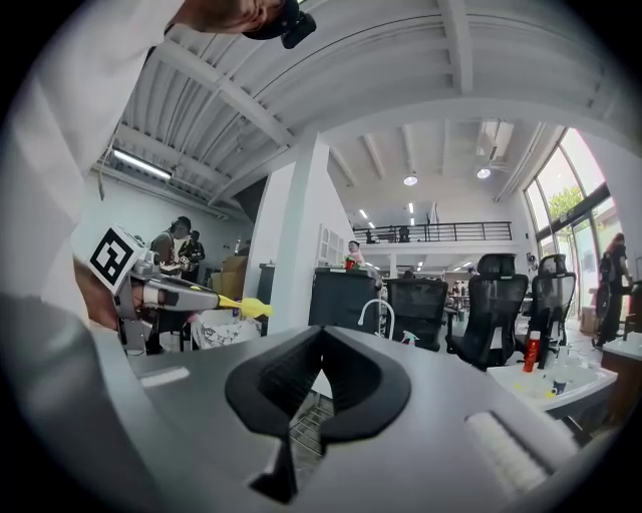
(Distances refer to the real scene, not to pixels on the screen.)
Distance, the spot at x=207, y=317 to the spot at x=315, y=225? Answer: Around 124 cm.
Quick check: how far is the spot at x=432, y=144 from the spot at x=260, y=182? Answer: The distance is about 498 cm.
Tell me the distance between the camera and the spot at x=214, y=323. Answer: 108 cm or so.
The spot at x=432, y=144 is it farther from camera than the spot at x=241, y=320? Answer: Yes.
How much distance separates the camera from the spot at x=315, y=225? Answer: Estimated at 127 cm.
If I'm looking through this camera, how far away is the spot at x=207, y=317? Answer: Estimated at 105 cm.
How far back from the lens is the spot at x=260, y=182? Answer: Looks like 230 cm.
